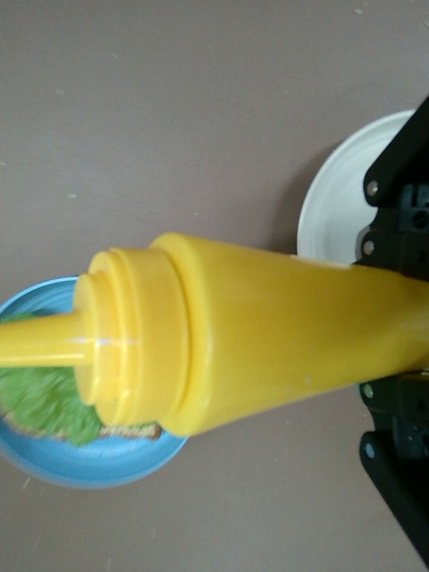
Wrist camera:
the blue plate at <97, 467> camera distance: 12 inches.
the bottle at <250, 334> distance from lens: 3 inches.
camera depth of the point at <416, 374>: 4 inches.
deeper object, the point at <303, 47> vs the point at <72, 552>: The point at <72, 552>.
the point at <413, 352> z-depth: 4 inches.
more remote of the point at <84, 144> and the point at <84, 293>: The point at <84, 144>.
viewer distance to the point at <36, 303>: 11 inches.
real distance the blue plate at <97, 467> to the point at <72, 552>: 5 inches.
